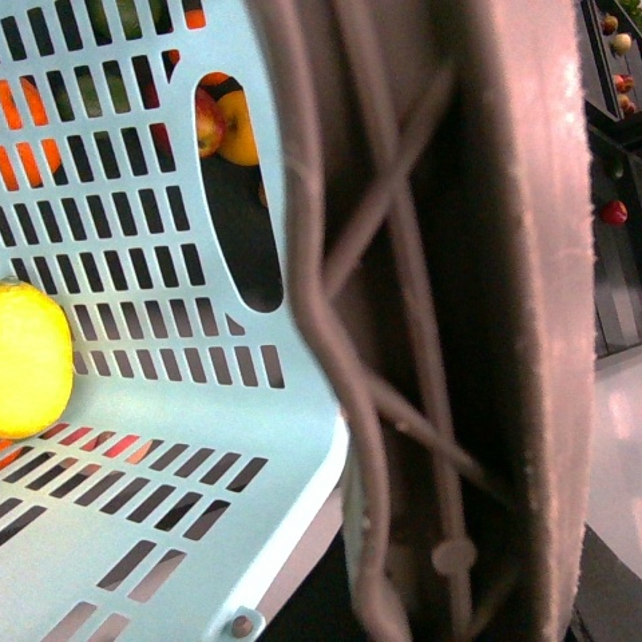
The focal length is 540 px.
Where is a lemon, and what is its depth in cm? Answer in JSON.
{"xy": [22, 375], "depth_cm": 25.4}
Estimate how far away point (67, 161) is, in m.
0.249
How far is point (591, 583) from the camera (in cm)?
7.0
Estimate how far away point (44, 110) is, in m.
0.241
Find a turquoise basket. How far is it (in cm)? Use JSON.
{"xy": [145, 520], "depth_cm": 22.5}
